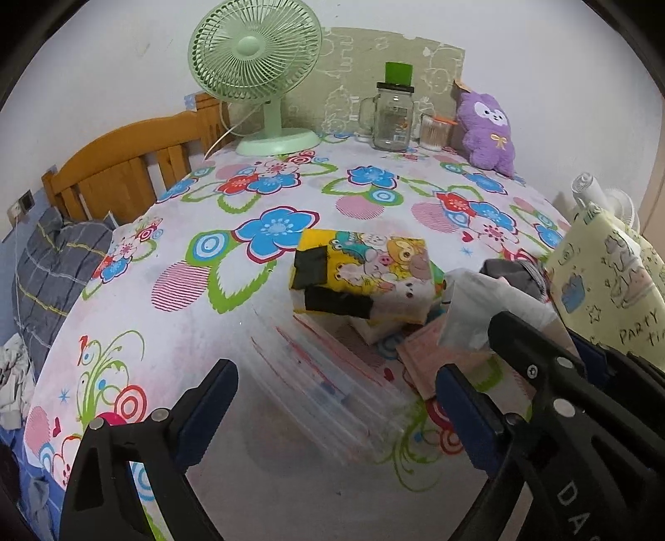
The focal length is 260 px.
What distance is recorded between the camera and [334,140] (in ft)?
1.599

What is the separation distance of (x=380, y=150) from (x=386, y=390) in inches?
17.86

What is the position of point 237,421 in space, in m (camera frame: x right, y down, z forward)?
(-0.053, 0.071, 0.119)

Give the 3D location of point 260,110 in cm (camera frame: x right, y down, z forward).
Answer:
(-17.9, -43.3, 48.6)

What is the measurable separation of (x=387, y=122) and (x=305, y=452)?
497mm

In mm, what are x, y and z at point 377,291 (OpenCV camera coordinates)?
(20, 0, 121)

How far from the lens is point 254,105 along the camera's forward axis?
1.555 feet

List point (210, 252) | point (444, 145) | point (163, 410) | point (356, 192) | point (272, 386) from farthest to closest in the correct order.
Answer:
1. point (444, 145)
2. point (356, 192)
3. point (210, 252)
4. point (272, 386)
5. point (163, 410)

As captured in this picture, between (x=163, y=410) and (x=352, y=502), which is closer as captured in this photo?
(x=163, y=410)

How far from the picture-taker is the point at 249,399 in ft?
0.422

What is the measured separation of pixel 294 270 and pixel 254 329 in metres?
0.057

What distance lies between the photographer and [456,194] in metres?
0.318

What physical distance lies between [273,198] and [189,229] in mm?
105

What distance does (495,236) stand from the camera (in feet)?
0.815

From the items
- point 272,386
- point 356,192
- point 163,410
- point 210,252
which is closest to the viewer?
point 163,410

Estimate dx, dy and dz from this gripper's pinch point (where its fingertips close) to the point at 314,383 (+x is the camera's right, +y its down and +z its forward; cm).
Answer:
(-1.2, 1.7, 0.7)

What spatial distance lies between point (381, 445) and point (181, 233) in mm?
269

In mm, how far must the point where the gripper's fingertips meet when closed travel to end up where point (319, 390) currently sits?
22

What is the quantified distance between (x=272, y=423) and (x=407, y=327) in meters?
0.101

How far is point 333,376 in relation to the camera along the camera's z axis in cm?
14.0

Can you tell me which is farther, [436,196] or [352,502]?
[436,196]

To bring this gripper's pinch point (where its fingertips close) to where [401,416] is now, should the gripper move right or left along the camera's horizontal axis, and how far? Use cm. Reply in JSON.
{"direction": "right", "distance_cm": 3.6}

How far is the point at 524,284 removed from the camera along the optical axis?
14.9 cm

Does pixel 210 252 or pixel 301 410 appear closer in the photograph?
pixel 301 410

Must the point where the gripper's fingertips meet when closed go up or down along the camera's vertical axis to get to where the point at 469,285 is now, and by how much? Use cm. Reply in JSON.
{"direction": "up", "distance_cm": 3.7}

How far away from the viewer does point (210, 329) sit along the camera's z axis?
159mm

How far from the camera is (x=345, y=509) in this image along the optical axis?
0.294 ft
